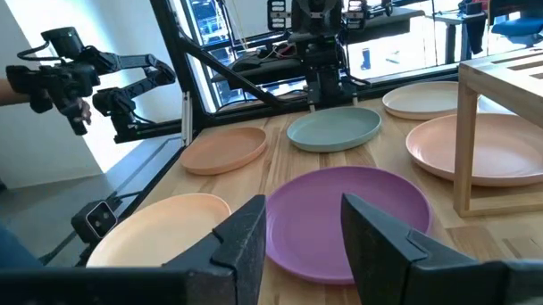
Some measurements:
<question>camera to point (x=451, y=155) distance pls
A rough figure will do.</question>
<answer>Around 428 mm.</answer>
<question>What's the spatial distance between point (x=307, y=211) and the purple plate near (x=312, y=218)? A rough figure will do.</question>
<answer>Around 16 mm.</answer>
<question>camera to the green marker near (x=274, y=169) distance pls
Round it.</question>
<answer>I can't spot any green marker.</answer>
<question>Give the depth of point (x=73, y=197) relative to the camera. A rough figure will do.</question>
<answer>Around 2743 mm.</answer>
